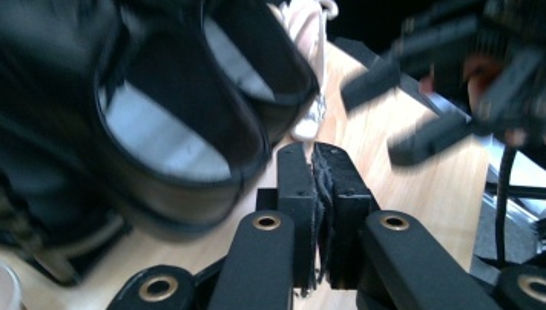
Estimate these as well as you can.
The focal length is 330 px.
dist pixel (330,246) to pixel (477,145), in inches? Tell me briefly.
Just about 22.7 in.
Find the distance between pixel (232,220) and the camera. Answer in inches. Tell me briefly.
About 14.2 in.
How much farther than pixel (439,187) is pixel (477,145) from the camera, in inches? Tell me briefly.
Depth difference is 3.1 in.
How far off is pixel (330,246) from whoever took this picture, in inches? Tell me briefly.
Around 3.3 in.
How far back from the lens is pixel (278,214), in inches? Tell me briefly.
Maybe 3.0 in.
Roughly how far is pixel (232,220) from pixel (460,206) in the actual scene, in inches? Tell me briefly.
Around 13.1 in, point to point.
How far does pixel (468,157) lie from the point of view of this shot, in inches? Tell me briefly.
Roughly 20.9 in from the viewpoint.
